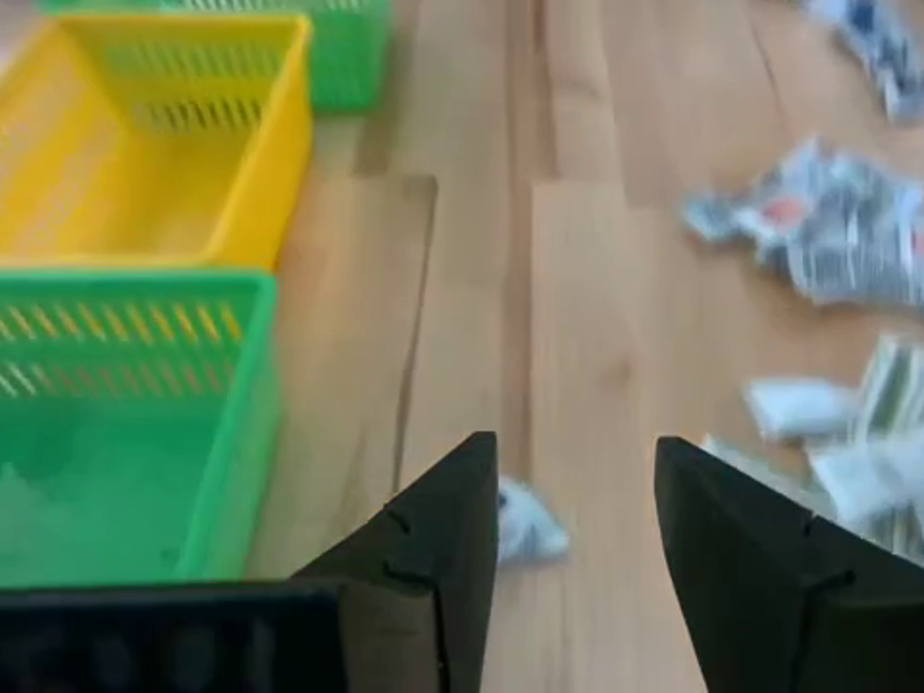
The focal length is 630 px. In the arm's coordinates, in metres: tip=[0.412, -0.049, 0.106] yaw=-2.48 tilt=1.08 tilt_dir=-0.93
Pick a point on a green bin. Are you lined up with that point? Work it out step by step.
Green bin: pixel (77, 414)
Going straight down, the gripper lands at: (551, 632)
Error right in the picture ≈ -0.162 m
Error up in the picture ≈ 0.067 m
Picture right, in the arm's axes = (cos(yaw), sin(yaw)) = (cos(-2.48), sin(-2.48)) = (-0.789, -0.614)
Picture up, in the arm's axes = (-sin(yaw), cos(yaw)) = (0.614, -0.789)
Move = error right × picture right + error up × picture up = -0.162 × (-0.789, -0.614) + 0.067 × (0.614, -0.789) = (0.169, 0.047) m
Goal = tip + move = (0.412, -0.049) + (0.169, 0.047) = (0.581, -0.002) m
Length of the move = √(0.169² + 0.047²) = 0.175 m
Lined up (within 0.02 m)? 0.175 ≥ 0.02, so no
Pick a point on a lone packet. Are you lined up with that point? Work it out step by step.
Lone packet: pixel (526, 522)
Going straight down, the gripper lands at: (551, 632)
Error right in the picture ≈ -0.008 m
Error up in the picture ≈ 0.033 m
Picture right, in the arm's axes = (cos(yaw), sin(yaw)) = (cos(-2.48), sin(-2.48)) = (-0.789, -0.614)
Picture up, in the arm's axes = (-sin(yaw), cos(yaw)) = (0.614, -0.789)
Move = error right × picture right + error up × picture up = -0.008 × (-0.789, -0.614) + 0.033 × (0.614, -0.789) = (0.027, -0.021) m
Goal = tip + move = (0.412, -0.049) + (0.027, -0.021) = (0.439, -0.070) m
Length of the move = √(0.027² + (-0.021)²) = 0.034 m
Lined up (within 0.02 m)? 0.034 ≥ 0.02, so no
